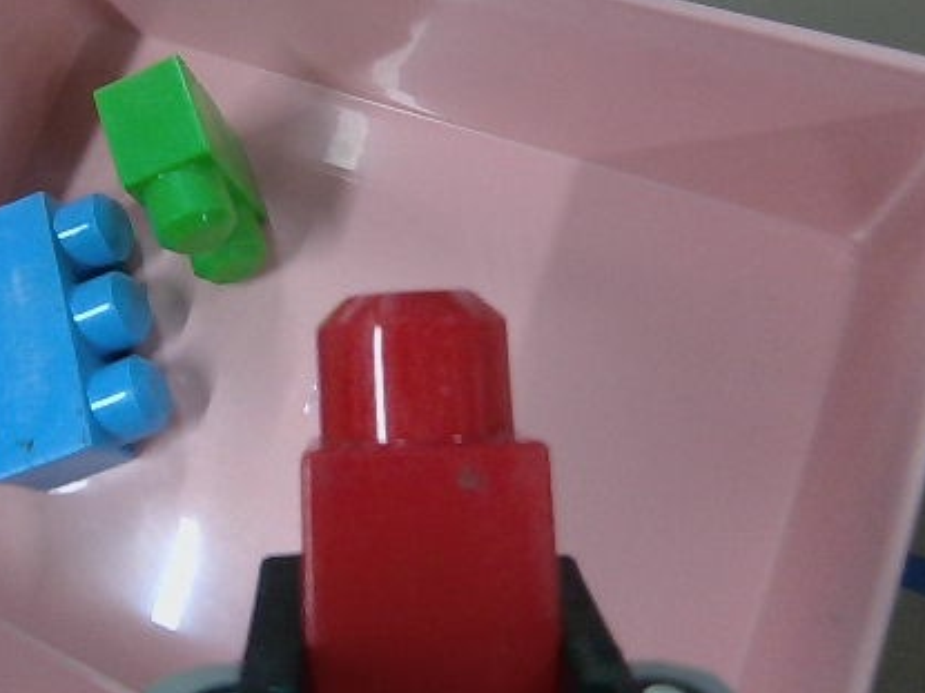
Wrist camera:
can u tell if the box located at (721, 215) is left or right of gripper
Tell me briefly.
Right, as far as I can tell.

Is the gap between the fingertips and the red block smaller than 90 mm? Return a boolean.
True

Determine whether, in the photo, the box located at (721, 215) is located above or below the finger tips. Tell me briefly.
The box located at (721, 215) appears above the finger tips in the photo.

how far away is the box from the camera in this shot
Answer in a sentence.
Its depth is about 342 mm.

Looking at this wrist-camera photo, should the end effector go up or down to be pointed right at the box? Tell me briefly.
Up.

